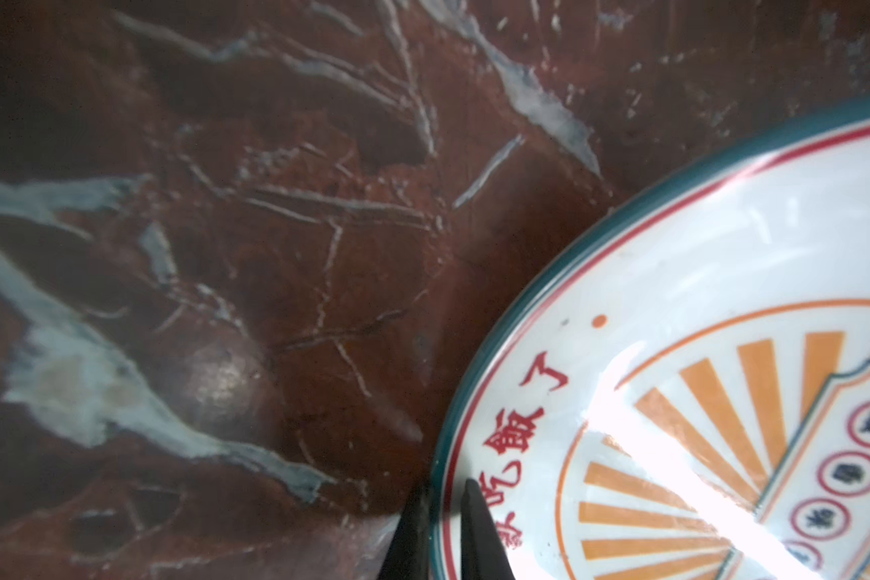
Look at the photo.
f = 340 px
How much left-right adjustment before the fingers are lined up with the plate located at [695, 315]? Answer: About 6.1 cm right, I think.
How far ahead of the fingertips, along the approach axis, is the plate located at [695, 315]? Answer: 1.0 cm.
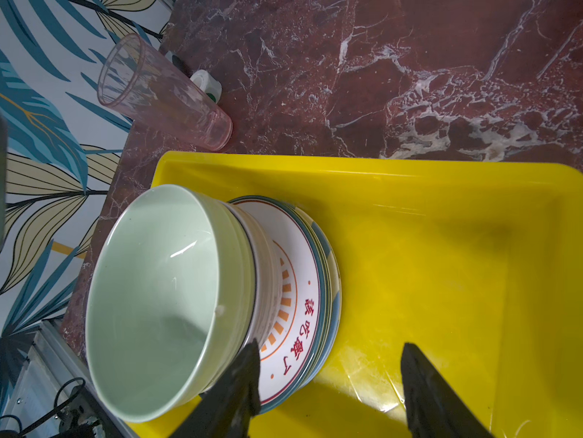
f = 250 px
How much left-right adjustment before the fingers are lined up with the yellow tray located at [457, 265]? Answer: About 11.7 cm right, I think.
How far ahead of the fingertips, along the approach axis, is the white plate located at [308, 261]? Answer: 13.0 cm.
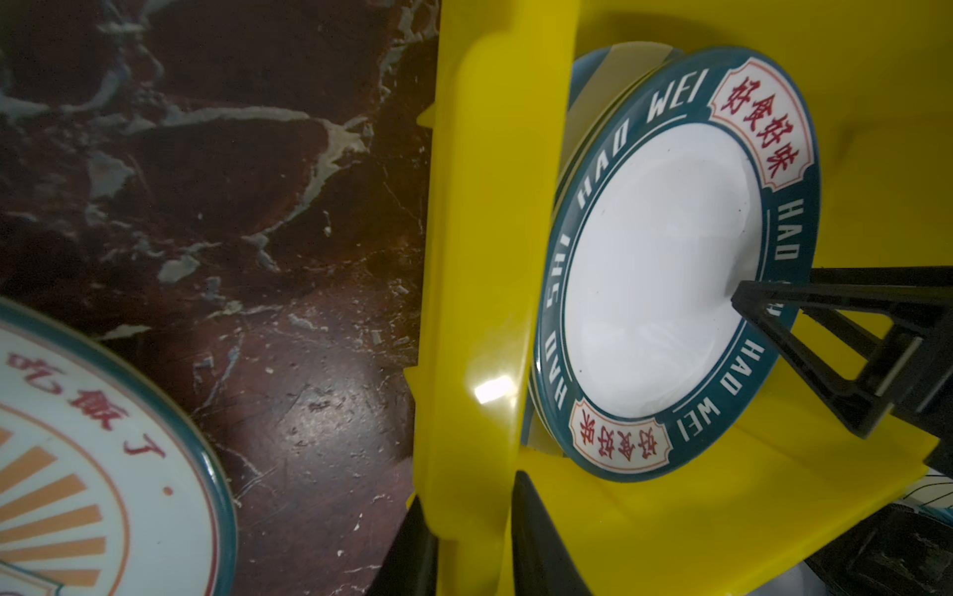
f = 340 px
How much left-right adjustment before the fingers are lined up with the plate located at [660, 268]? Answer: About 9.9 cm right, I think.
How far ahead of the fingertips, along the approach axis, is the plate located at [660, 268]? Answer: 10.2 cm.
